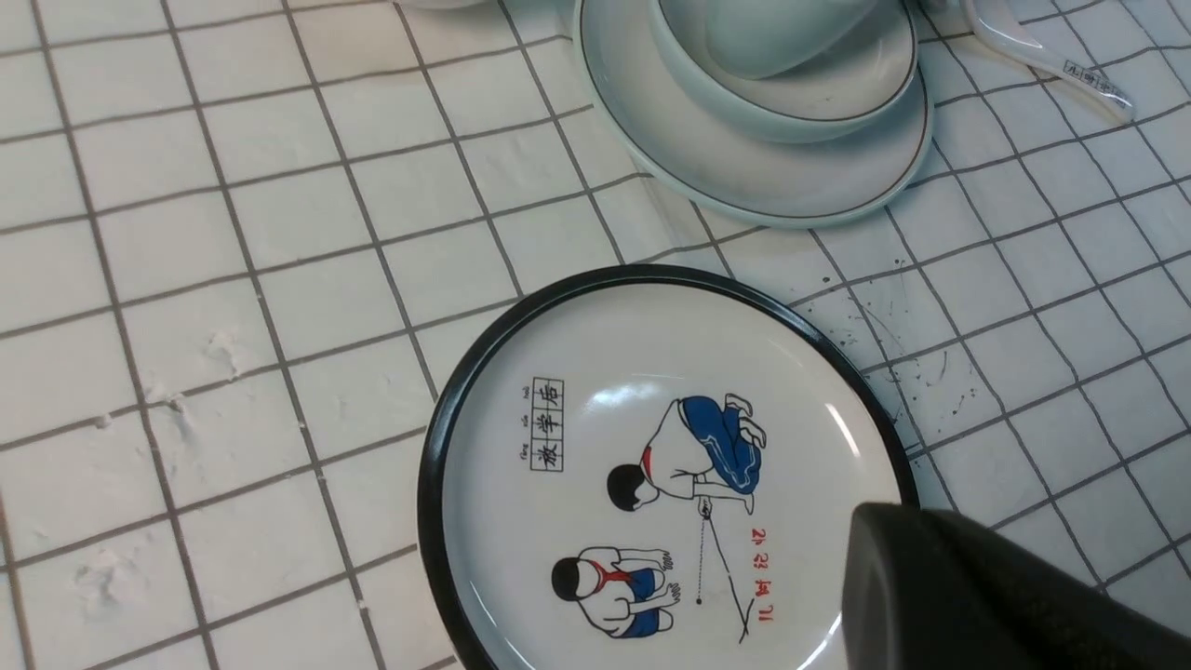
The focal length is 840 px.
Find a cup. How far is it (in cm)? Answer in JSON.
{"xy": [767, 33], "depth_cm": 35.2}
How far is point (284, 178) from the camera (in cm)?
34.0
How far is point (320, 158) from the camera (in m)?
0.346
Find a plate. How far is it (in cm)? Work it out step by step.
Pixel: (663, 445)
Opposite edges: (421, 468), (907, 468)
Size in pixels = 907 - 421 = 486 px
True size ≈ 18.7 cm
Distance from the camera = focal length * true size / size in pixels = 840 * 18.7 / 486 = 32.3 cm
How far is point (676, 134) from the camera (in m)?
0.380
